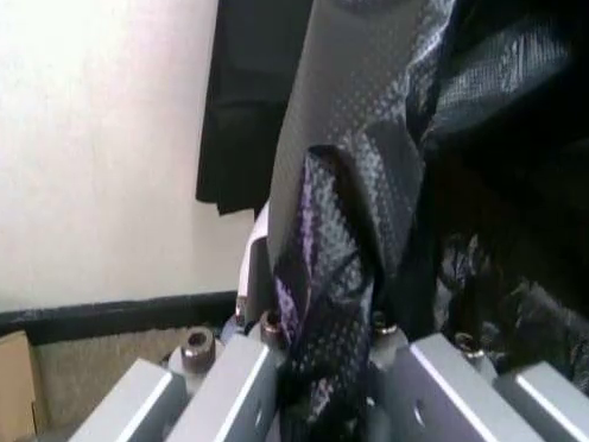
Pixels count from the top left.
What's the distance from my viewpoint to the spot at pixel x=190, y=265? I'd say 18.8 inches.
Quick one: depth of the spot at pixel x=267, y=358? 3.3 inches from the camera.
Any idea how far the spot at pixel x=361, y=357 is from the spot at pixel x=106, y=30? The distance is about 11.4 inches.
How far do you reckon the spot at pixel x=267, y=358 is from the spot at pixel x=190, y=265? Approximately 16.2 inches.
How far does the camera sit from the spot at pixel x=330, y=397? It's roughly 3.5 inches from the lens.
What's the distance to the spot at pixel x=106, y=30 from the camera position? Its depth is about 11.4 inches.
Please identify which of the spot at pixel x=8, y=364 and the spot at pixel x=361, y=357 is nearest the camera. Pretty sure it's the spot at pixel x=361, y=357.
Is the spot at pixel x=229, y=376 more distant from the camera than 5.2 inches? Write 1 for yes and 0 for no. 0
